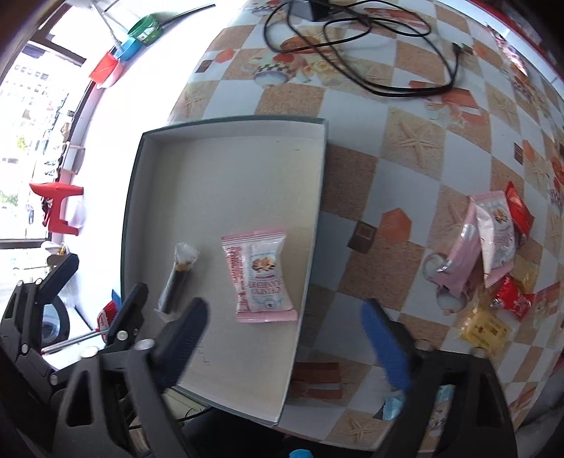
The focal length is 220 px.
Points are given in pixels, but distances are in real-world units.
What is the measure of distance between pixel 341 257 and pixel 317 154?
97 mm

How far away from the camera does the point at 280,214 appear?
0.20 m

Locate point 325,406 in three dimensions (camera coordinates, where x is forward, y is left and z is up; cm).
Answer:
(19.3, -4.6, -18.9)

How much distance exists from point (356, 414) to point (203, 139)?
0.36 meters

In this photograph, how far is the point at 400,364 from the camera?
70 millimetres

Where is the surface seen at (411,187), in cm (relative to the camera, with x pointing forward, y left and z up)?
(17.3, -11.8, 5.0)

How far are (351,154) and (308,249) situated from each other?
98 mm

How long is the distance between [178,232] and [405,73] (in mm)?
321

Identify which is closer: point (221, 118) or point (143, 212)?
point (221, 118)

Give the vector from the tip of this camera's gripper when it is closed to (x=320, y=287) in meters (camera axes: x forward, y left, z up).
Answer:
(0.065, -0.031, -0.006)

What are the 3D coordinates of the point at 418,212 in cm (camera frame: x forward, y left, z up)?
(17.3, -12.3, 2.7)

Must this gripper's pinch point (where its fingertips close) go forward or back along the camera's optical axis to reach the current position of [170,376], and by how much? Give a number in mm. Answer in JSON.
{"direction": "back", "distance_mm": 61}

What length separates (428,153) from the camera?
167 millimetres

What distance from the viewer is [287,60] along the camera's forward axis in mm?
195

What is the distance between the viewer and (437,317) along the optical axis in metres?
0.17

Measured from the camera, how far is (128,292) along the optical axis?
0.701 ft

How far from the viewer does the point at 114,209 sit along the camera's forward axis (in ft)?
0.86

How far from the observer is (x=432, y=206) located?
6.64 inches

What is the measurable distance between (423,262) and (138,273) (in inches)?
12.62

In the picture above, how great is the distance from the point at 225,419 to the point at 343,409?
0.19 metres

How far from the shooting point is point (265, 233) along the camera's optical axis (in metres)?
0.19

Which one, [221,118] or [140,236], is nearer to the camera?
[221,118]

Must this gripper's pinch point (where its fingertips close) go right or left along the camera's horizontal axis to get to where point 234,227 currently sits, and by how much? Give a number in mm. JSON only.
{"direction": "left", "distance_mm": 49}

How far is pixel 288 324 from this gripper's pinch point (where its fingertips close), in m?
0.08
